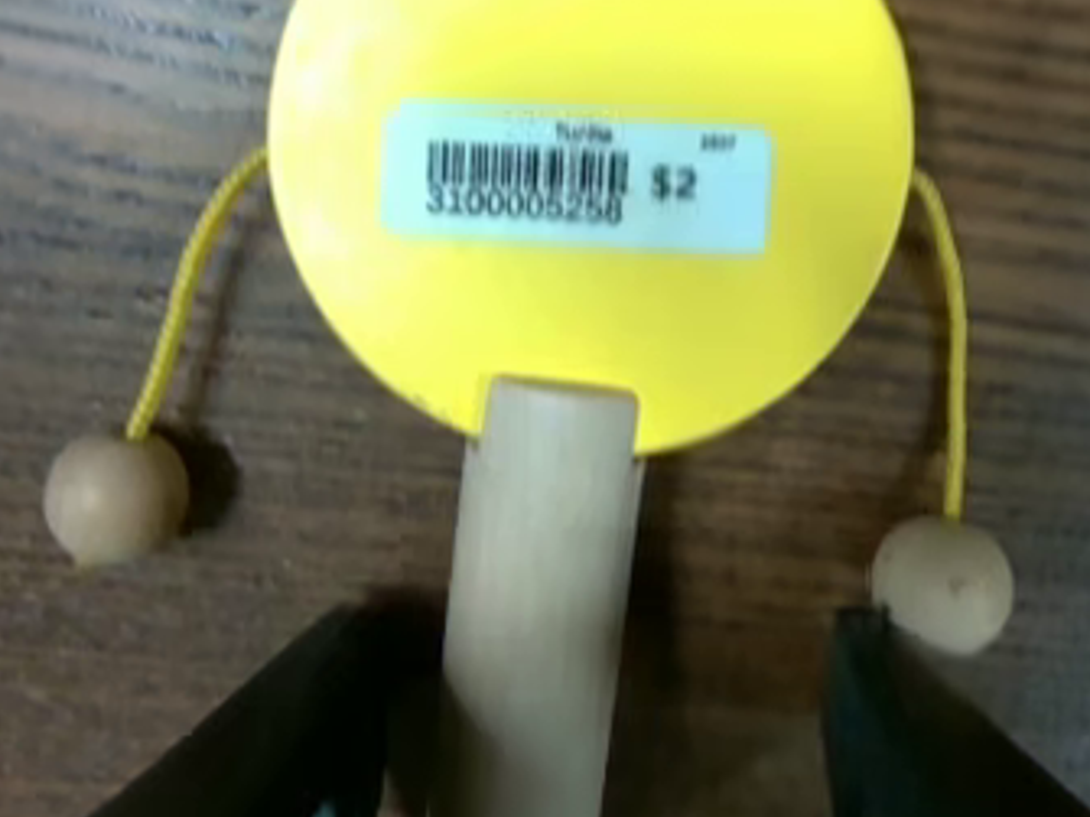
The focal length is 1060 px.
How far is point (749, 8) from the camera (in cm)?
8.1
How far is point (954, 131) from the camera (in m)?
0.093
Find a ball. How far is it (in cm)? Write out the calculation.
Pixel: (122, 480)
Opposite edges: (115, 441), (115, 561)
Span in the image = 561 − 441 = 120 px
Real span ≈ 1.0 cm
Depth = focal length × real span / span in the image = 1060 × 1.0 / 120 = 8.8 cm
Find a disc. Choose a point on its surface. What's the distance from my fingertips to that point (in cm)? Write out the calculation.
Where the fingertips would meet: pixel (599, 657), depth ≈ 9.5 cm
Disc: pixel (590, 96), depth ≈ 8.1 cm
Ahead = object depth − fingertip depth = 8.1 − 9.5 = -1.4 cm
Right of the fingertips ≈ -0.1 cm
Down from the fingertips ≈ -4.8 cm
Total distance = √(ahead² + right² + down²) = √((-1.4)² + (-0.1)² + (-4.8)²) = 5.0 cm
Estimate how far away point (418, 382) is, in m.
0.085
